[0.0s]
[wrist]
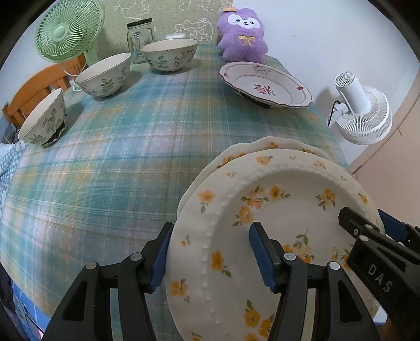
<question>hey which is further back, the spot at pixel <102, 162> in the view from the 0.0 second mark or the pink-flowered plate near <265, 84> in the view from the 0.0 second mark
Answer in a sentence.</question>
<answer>In terms of distance to the camera, between the spot at pixel <102, 162> in the view from the 0.0 second mark and the pink-flowered plate near <265, 84> in the view from the 0.0 second mark the larger belongs to the pink-flowered plate near <265, 84> in the view from the 0.0 second mark.</answer>
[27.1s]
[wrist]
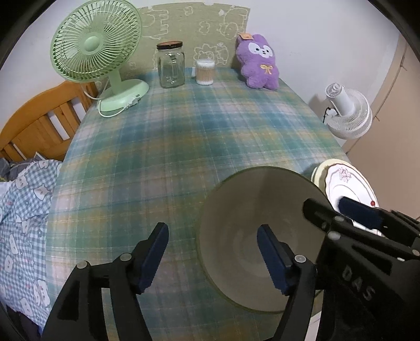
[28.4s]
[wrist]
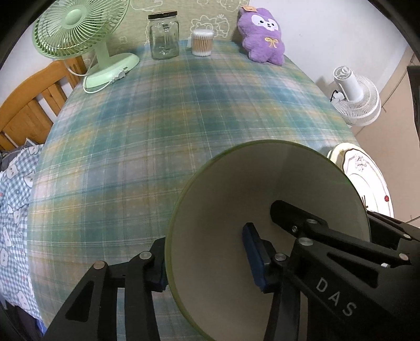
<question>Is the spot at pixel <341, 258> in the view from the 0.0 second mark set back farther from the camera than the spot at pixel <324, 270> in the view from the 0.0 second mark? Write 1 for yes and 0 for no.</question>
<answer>1</answer>
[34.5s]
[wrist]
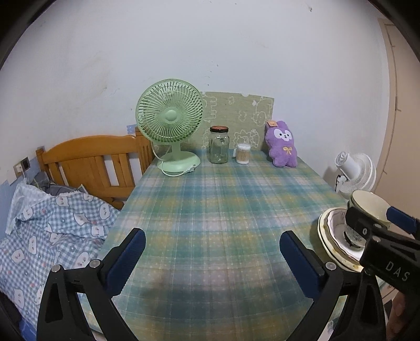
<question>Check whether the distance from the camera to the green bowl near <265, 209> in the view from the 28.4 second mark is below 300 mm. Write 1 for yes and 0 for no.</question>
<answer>1</answer>
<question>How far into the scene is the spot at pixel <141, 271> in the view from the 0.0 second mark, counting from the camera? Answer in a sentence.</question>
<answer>From the lens, the spot at pixel <141, 271> in the view from the 0.0 second mark is about 67 mm away.</answer>
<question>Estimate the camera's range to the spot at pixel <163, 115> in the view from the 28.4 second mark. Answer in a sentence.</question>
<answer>The spot at pixel <163, 115> in the view from the 28.4 second mark sits 226 mm from the camera.</answer>
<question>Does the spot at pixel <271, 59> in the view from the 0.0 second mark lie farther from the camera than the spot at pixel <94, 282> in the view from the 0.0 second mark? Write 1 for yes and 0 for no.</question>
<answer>1</answer>
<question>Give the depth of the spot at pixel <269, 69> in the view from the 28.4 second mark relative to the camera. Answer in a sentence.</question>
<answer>Looking through the camera, the spot at pixel <269, 69> in the view from the 28.4 second mark is about 330 mm away.</answer>
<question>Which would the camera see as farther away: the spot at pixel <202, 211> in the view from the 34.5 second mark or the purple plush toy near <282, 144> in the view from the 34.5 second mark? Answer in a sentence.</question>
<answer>Looking at the spot at pixel <202, 211> in the view from the 34.5 second mark and the purple plush toy near <282, 144> in the view from the 34.5 second mark, the one further back is the purple plush toy near <282, 144> in the view from the 34.5 second mark.</answer>
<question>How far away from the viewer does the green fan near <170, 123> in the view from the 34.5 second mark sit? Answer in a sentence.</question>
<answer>The image puts the green fan near <170, 123> in the view from the 34.5 second mark at a depth of 440 mm.</answer>
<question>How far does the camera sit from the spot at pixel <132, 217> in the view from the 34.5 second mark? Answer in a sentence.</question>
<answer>The spot at pixel <132, 217> in the view from the 34.5 second mark is at a depth of 357 mm.</answer>
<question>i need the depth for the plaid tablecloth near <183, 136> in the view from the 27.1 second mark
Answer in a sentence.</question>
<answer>Measured from the camera, the plaid tablecloth near <183, 136> in the view from the 27.1 second mark is 296 mm away.</answer>
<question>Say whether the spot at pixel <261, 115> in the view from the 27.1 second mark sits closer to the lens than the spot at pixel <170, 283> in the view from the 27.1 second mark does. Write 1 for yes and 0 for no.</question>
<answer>0</answer>
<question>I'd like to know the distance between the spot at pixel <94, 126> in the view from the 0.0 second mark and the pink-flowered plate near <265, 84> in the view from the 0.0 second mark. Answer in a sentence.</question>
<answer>The spot at pixel <94, 126> in the view from the 0.0 second mark and the pink-flowered plate near <265, 84> in the view from the 0.0 second mark sit about 327 mm from each other.</answer>
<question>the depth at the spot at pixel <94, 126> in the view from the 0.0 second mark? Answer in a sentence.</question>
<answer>The camera sees the spot at pixel <94, 126> in the view from the 0.0 second mark at a depth of 202 mm.</answer>
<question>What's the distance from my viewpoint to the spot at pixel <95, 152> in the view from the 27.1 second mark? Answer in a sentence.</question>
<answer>The distance from the camera to the spot at pixel <95, 152> in the view from the 27.1 second mark is 267 mm.</answer>
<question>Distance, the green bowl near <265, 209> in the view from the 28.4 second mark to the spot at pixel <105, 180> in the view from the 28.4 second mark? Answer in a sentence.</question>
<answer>The real-world distance between the green bowl near <265, 209> in the view from the 28.4 second mark and the spot at pixel <105, 180> in the view from the 28.4 second mark is approximately 191 mm.</answer>
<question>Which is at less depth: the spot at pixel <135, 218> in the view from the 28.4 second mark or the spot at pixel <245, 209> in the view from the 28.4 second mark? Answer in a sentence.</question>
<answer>From the camera's viewpoint, the closer of the spot at pixel <135, 218> in the view from the 28.4 second mark and the spot at pixel <245, 209> in the view from the 28.4 second mark is the spot at pixel <245, 209> in the view from the 28.4 second mark.</answer>
